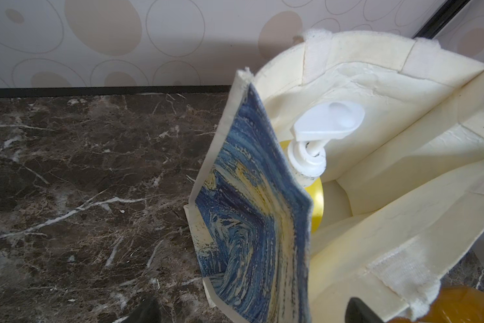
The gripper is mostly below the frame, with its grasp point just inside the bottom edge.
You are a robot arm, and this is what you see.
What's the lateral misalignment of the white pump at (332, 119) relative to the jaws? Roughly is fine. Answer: For the white pump at (332, 119): 2in to the right.
